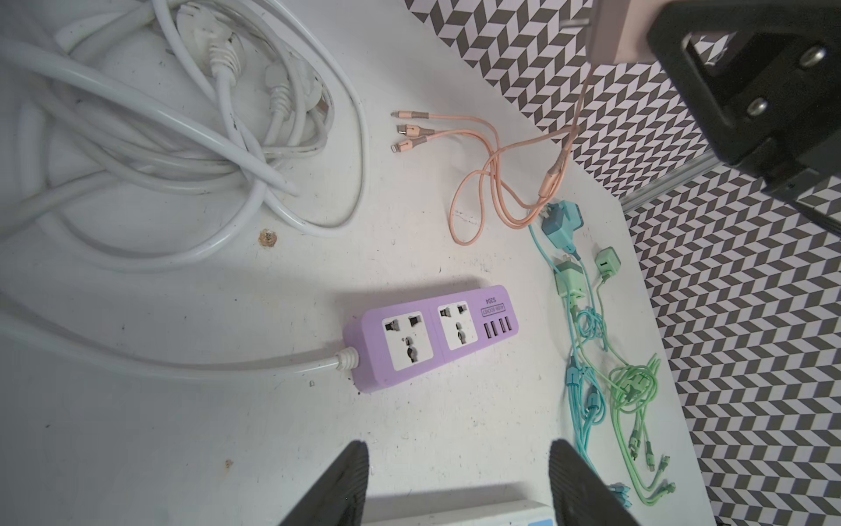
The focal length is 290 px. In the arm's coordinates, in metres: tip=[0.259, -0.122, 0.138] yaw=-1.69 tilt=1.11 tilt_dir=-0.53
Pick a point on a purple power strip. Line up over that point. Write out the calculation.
Purple power strip: at (432, 339)
Spot straight below the gripper: (322, 460)
Offset right in the picture ≈ 0.056 m
Offset up in the picture ≈ 0.075 m
Picture right, in the arm's axes = (cos(yaw), sin(yaw)) = (cos(-1.69), sin(-1.69)) = (-0.119, -0.993)
Picture up, in the arm's axes = (-sin(yaw), cos(yaw)) = (0.993, -0.119)
Move = offset right × picture right + offset up × picture up = 0.056 × (-0.119, -0.993) + 0.075 × (0.993, -0.119) = (0.068, -0.065) m
Target = tip + move = (0.259, -0.122) + (0.068, -0.065) = (0.327, -0.187) m
Length of the move = √(0.068² + (-0.065)²) = 0.094 m
Lined up before moving (within 0.02 m)? 0.094 ≥ 0.02, so no
